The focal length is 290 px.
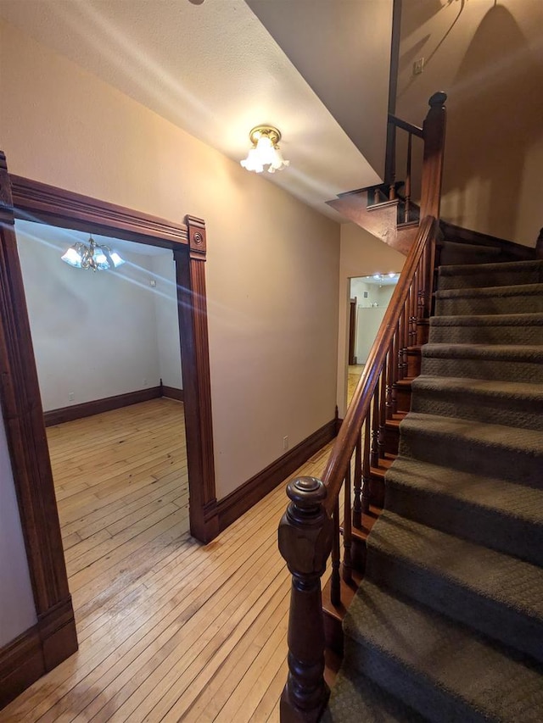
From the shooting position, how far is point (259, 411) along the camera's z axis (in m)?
2.55

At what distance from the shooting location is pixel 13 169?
44.7 inches

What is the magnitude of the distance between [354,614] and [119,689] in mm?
1112

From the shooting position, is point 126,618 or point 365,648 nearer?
point 365,648

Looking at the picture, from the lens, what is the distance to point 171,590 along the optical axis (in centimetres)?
176

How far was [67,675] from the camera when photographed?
1.34 meters

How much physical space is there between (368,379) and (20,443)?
4.87 ft

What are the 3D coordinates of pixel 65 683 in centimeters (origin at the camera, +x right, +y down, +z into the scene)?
(-93, 145, 131)

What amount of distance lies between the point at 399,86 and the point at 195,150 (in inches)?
90.3

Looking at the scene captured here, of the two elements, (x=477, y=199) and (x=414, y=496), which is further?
(x=477, y=199)

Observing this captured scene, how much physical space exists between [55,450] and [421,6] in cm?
549

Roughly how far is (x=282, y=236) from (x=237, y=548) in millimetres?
2567

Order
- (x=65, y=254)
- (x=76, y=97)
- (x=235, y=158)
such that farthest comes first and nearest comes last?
(x=65, y=254) > (x=235, y=158) > (x=76, y=97)

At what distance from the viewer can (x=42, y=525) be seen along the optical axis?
1.29 m

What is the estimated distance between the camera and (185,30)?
1107 mm

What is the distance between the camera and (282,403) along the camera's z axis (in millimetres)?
2844

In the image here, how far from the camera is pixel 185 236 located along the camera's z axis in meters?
1.77

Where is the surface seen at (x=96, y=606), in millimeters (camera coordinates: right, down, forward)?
(-1001, 1401, 1657)

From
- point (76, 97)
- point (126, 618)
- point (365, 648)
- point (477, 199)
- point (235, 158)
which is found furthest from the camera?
point (477, 199)

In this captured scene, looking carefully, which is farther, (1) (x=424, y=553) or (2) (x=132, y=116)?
(2) (x=132, y=116)

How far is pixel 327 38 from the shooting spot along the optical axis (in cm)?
135

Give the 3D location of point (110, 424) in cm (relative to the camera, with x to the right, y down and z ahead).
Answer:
(-247, 96, 445)

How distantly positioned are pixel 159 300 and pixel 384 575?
5631 millimetres
